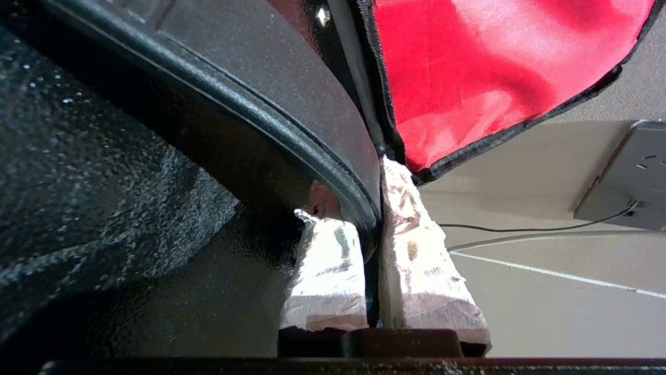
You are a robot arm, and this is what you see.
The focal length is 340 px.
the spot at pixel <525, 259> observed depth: 23.8 in
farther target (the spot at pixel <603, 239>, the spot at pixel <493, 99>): the spot at pixel <603, 239>
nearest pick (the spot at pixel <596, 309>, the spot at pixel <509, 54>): the spot at pixel <509, 54>
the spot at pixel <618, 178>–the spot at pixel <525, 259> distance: 11.6 in
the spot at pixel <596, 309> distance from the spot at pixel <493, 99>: 21.0 in
